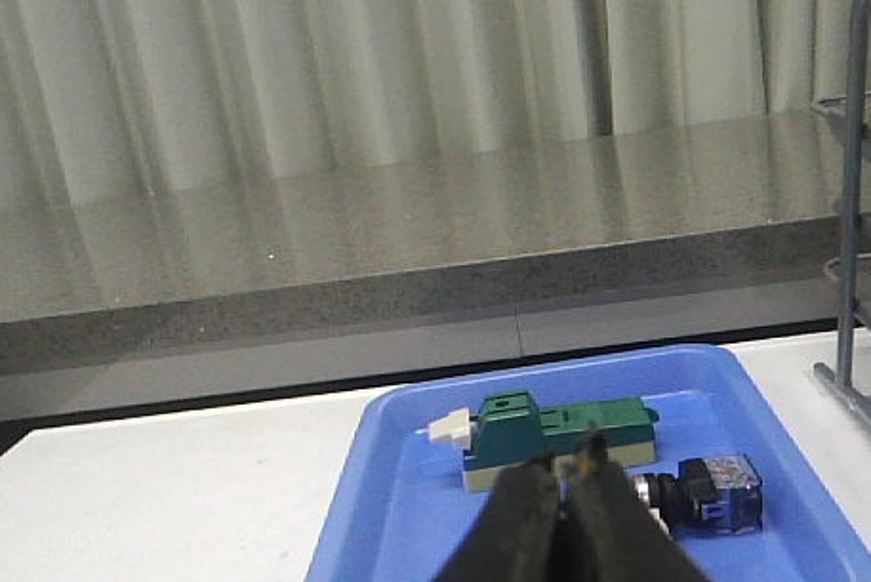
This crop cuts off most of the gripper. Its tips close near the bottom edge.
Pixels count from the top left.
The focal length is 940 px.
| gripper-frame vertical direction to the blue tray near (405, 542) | down |
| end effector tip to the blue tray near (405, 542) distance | 42.4 cm |
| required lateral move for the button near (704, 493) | right |
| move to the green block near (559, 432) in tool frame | right by 0.7 cm, then down by 19.1 cm, then forward by 40.2 cm |
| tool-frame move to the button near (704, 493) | right by 8.0 cm, then down by 18.4 cm, then forward by 32.1 cm |
